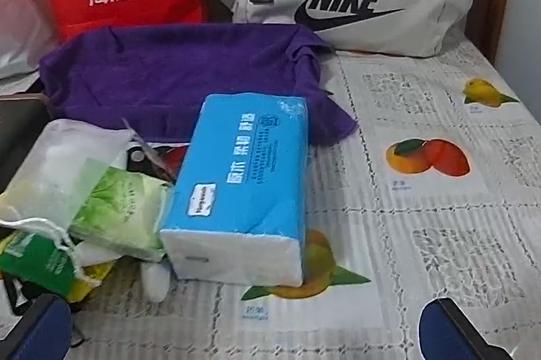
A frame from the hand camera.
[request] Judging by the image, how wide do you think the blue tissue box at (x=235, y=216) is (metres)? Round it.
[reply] 0.09
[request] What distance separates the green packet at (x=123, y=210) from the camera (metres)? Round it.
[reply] 0.27
